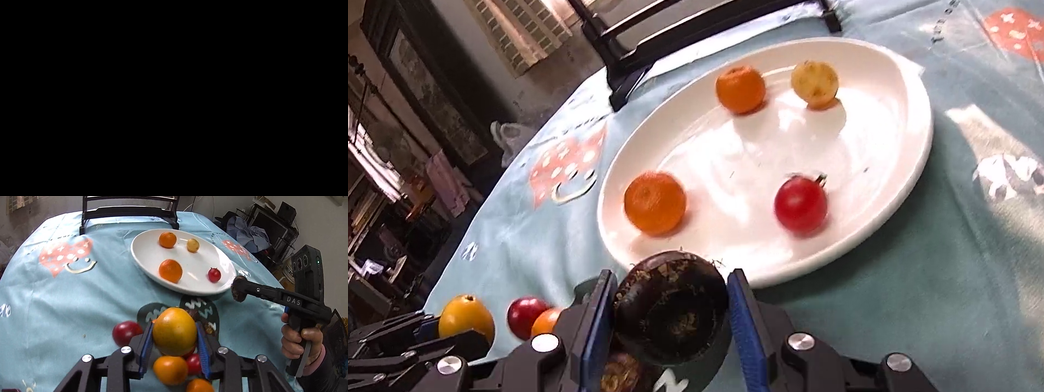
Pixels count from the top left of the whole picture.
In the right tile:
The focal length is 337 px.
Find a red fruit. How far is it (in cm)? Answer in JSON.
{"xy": [801, 204], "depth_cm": 16.5}
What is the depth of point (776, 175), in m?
0.223
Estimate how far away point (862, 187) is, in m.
0.176
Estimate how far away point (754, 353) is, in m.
0.076
